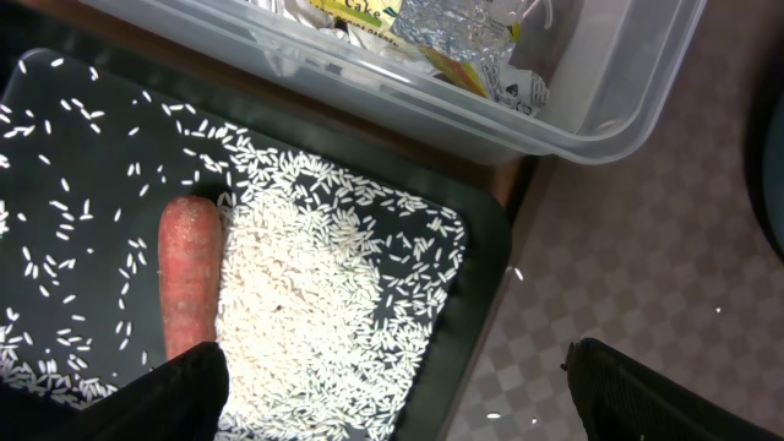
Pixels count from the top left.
Q1. If a hand at the photo's centre reaches for the carrot, does it go left or right?
A1. Left.

Q2. Which side edge of the frame is the carrot farthest from: left or right?
A2. Right.

